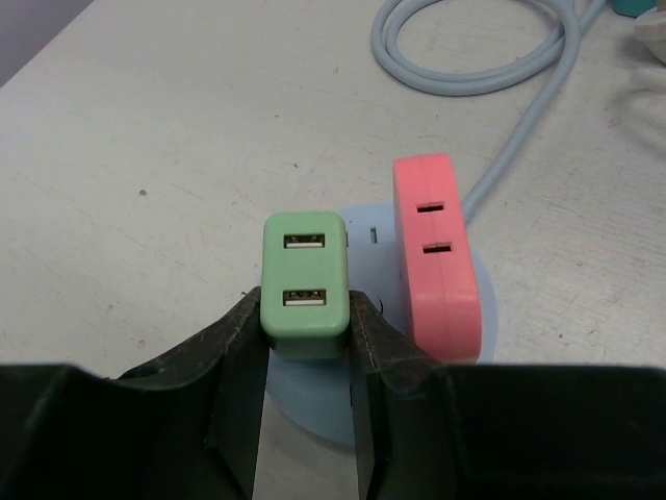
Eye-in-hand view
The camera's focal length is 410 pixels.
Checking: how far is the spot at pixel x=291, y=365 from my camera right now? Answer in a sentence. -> The distance from the camera to the spot at pixel x=291, y=365 is 6.6 inches.
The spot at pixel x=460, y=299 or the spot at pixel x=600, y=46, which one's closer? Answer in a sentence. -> Of the spot at pixel x=600, y=46 and the spot at pixel x=460, y=299, the camera is closer to the spot at pixel x=460, y=299.
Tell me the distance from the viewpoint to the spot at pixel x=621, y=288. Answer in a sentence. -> The depth of the spot at pixel x=621, y=288 is 6.7 inches.
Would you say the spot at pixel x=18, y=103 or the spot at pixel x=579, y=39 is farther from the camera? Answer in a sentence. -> Looking at the spot at pixel x=18, y=103 and the spot at pixel x=579, y=39, the one further back is the spot at pixel x=18, y=103.
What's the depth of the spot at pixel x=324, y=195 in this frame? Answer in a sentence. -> The spot at pixel x=324, y=195 has a depth from the camera of 9.2 inches.
